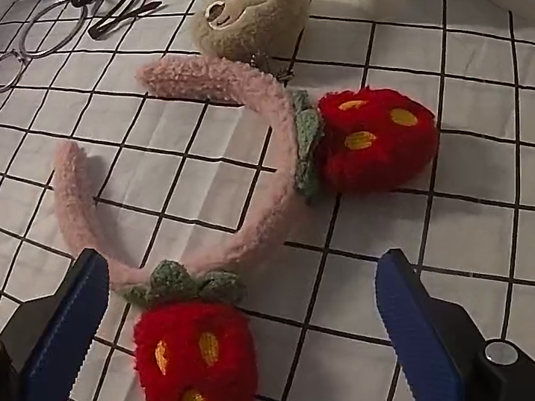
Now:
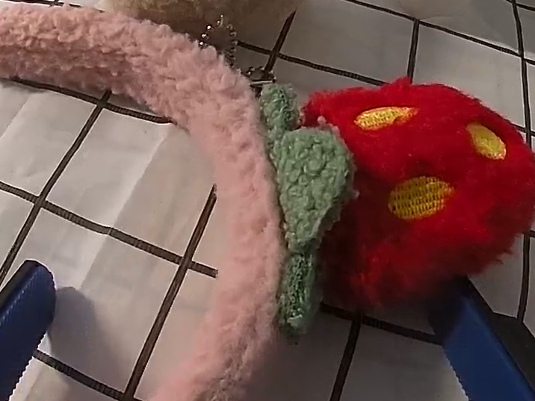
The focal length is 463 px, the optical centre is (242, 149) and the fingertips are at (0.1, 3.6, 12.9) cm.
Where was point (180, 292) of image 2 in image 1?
[258, 181]
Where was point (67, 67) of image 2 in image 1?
[199, 88]
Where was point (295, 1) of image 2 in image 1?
[295, 32]
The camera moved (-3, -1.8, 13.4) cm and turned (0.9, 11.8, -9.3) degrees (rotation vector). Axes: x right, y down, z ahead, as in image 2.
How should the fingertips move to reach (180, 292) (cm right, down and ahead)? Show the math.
Same point in image 1: (258, 181)
Lens distortion: small
Corrected for the turn = (258, 181) rotated by (-0.9, -11.8, 9.3) degrees = (156, 183)
Parallax in y = 183 − 292 = -109 px
Pixels from centre = 183 − 149 = 34 px
Depth = (focal length × move down − pixels from centre × move ahead) ÷ parallax = (463 × (-1.8) − 34 × 13.4) ÷ (-109) = (-833.4 − 455.6) ÷ (-109) = -1289 ÷ (-109) = 11.8 cm
Right of the camera ≈ -1.6 cm
Down from the camera ≈ 3.8 cm
From the fingertips = (right, down, depth) − fingertips = (-1.6, 3.8, 11.8) − (0.1, 3.6, 12.9) = (-1.7, 0.2, -1.1) cm
Between the fingers? yes
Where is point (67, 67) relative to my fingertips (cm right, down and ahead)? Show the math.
Same point in image 1: (199, 88)
Lens distortion: too large to triangulate
Estimated depth ≈ 13.9 cm
Right of the camera ≈ -5.6 cm
Down from the camera ≈ -2.6 cm
From the fingertips = (right, down, depth) − fingertips = (-5.6, -2.6, 13.9) − (0.1, 3.6, 12.9) = (-5.7, -6.2, 1.0) cm
Between the fingers? no
